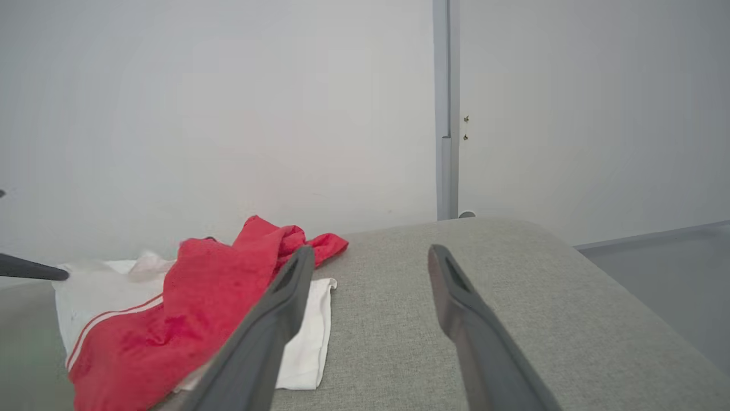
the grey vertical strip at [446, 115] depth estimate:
0.584 m.
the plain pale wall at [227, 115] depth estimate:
0.503 m.
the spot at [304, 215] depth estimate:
0.596 m.
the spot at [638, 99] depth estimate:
0.602 m.
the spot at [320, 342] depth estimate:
0.256 m.
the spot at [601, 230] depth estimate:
0.751 m.
